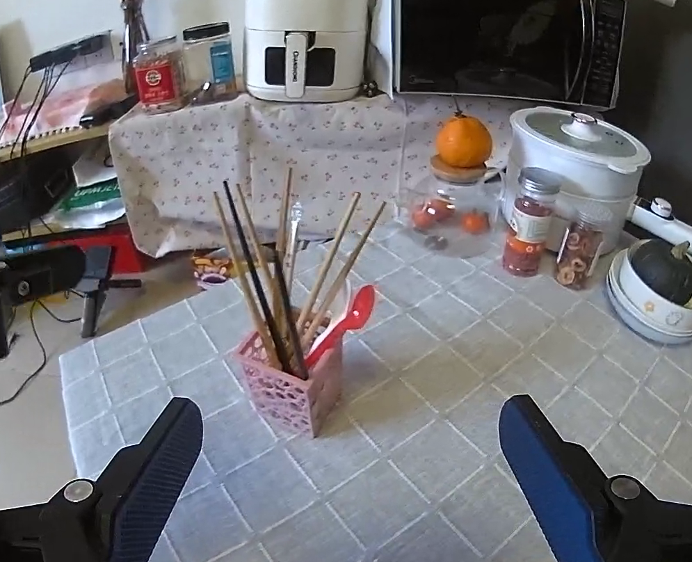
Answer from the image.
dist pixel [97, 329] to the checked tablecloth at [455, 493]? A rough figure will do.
Approx. 34 inches.
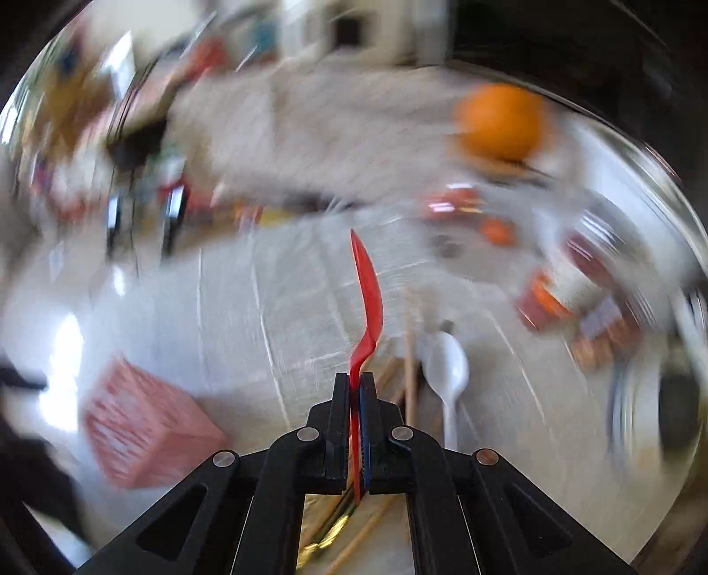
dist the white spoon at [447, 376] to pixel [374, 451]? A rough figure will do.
Approx. 7 inches.
